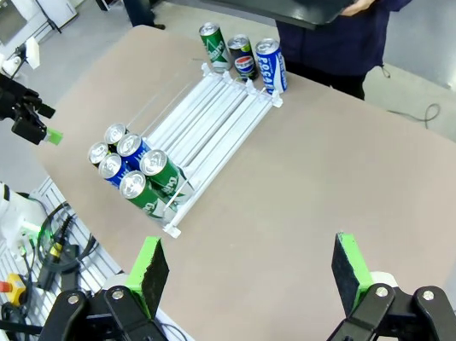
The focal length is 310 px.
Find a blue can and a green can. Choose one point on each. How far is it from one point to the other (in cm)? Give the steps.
Blue can: at (268, 50), depth ≈ 61.8 cm
Green can: at (209, 31), depth ≈ 70.1 cm
Gap in the image plane ≈ 15.6 cm
Depth gap = 70.1 - 61.8 = 8.3 cm
Distance = √(gap in the image plane² + depth gap²) = √(15.6² + 8.3²) = 17.7 cm
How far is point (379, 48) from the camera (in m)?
0.846
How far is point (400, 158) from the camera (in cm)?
57.0
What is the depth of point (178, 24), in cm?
249.3
